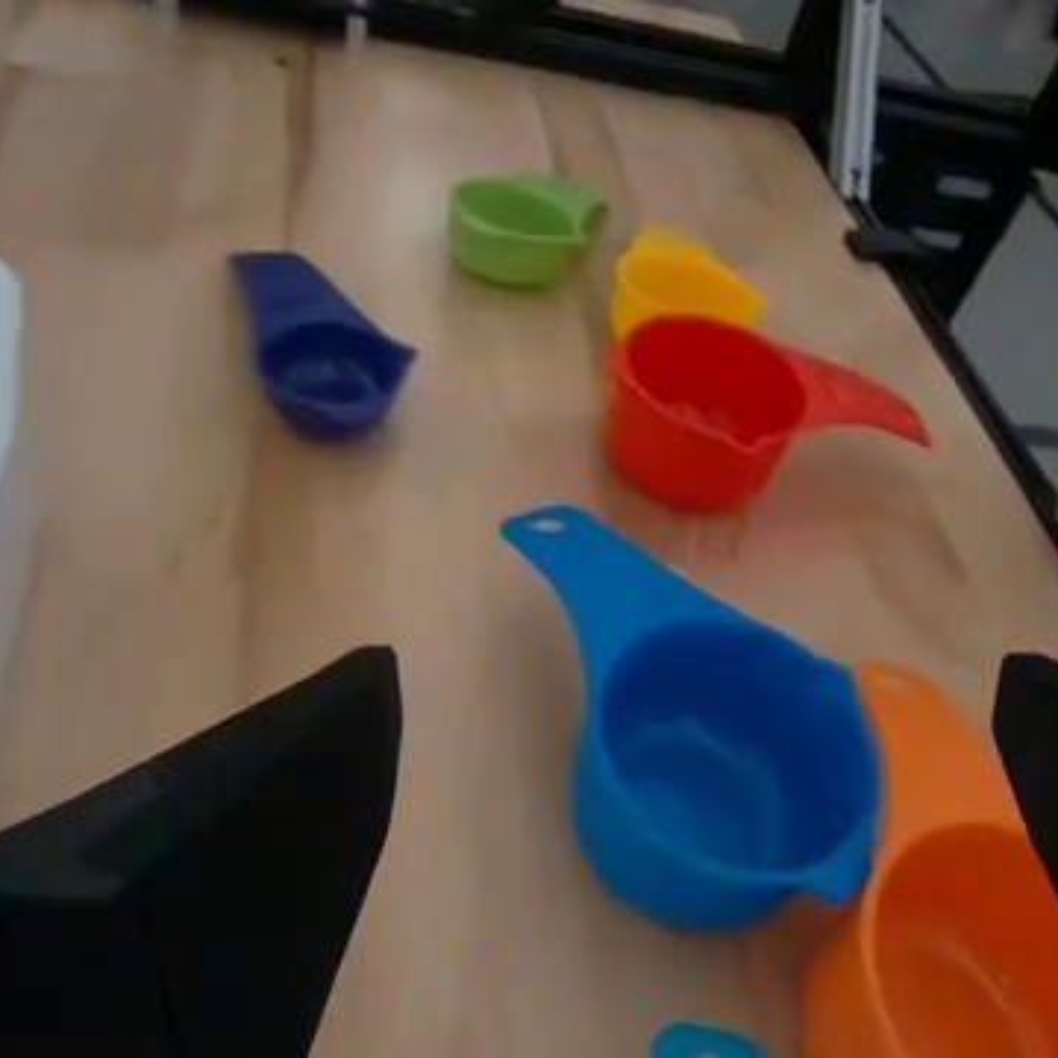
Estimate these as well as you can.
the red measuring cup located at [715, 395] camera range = 39.3 centimeters
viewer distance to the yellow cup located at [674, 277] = 43.6 centimeters
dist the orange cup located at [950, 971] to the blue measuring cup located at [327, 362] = 29.1 centimeters
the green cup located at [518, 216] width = 6.3 centimeters
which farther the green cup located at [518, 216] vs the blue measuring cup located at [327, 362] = the green cup
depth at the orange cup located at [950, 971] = 26.5 centimeters
